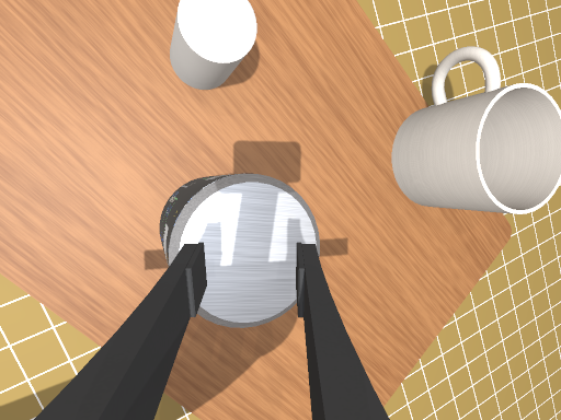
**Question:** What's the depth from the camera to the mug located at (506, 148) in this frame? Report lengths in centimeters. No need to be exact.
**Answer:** Roughly 32 cm

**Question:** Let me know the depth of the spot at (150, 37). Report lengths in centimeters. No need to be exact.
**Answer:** Roughly 25 cm

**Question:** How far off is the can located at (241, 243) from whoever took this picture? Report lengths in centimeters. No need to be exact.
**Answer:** Roughly 17 cm

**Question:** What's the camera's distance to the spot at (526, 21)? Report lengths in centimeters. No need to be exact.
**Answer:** Roughly 37 cm

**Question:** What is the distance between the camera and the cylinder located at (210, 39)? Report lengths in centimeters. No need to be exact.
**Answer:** Roughly 20 cm

